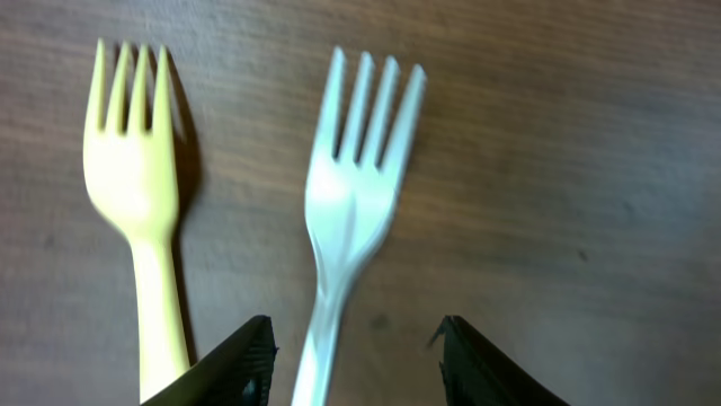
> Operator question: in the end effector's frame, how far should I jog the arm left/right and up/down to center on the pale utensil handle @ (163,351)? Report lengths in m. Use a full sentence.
The sideways and vertical offset from the gripper's axis to the pale utensil handle @ (163,351) is 0.068m left and 0.030m down.
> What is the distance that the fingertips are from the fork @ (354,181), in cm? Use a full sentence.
The Euclidean distance from the gripper fingertips to the fork @ (354,181) is 4.3cm.
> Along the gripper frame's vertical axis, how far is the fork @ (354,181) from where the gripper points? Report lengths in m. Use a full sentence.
The TCP, moving up or down in the end effector's frame to center on the fork @ (354,181), needs to go 0.030m up.
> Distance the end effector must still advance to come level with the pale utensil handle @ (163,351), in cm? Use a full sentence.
The gripper's remaining advance to be level with the pale utensil handle @ (163,351) is 2.0cm.
